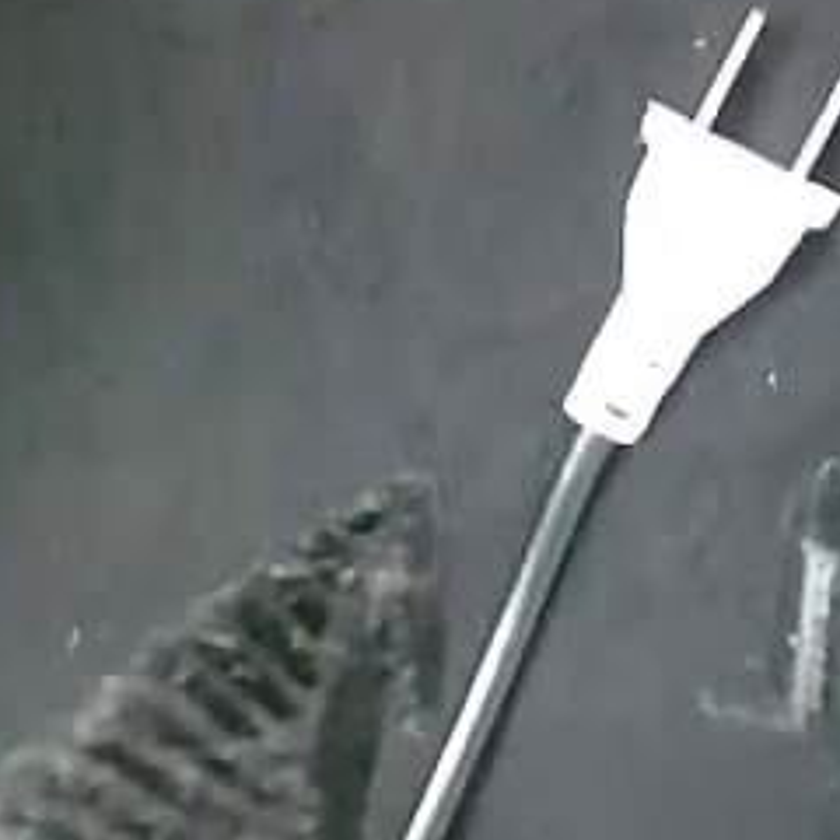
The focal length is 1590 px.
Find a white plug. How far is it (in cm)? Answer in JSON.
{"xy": [722, 218], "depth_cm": 19.0}
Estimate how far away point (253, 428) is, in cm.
19.3
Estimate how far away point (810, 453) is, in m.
0.19
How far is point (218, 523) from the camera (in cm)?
19.4
